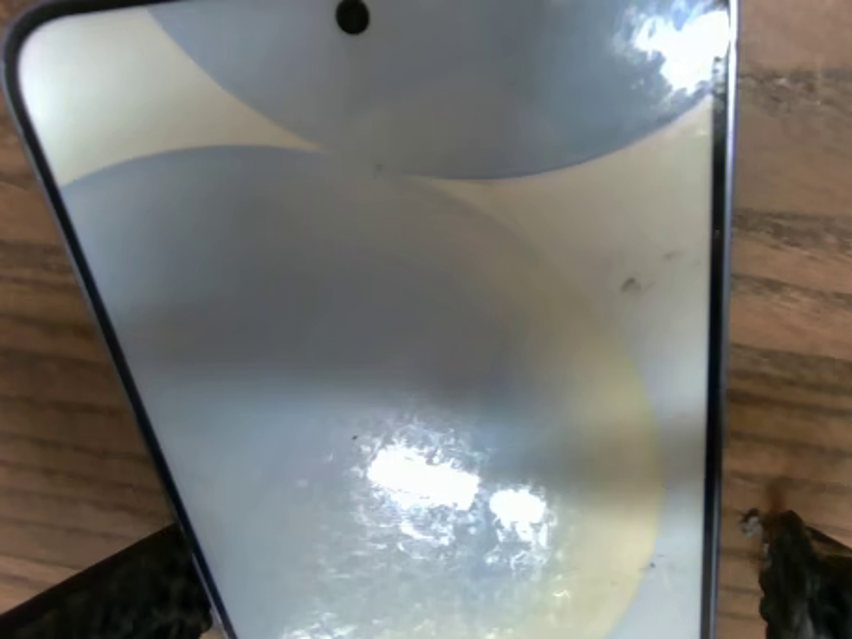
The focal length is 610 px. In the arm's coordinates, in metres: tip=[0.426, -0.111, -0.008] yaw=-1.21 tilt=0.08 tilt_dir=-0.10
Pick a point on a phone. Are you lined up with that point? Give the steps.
Phone: at (389, 195)
Where the gripper would land: (486, 552)
Gap right in the image: about -0.012 m
Gap up in the image: about 0.056 m
Image right, in the arm's axes = (cos(yaw), sin(yaw)) = (cos(-1.21), sin(-1.21)) = (0.353, -0.936)
Image up, in the arm's axes = (-sin(yaw), cos(yaw)) = (0.936, 0.353)
Move = gap right * image right + gap up * image up = -0.012 * (0.353, -0.936) + 0.056 * (0.936, 0.353) = (0.048, 0.031) m
Target = tip + move = (0.426, -0.111) + (0.048, 0.031) = (0.474, -0.080) m
Distance to move = sqrt(0.048^2 + 0.031^2) = 0.057 m
Lined up (within 0.02 m)? 0.057 >= 0.02, so no
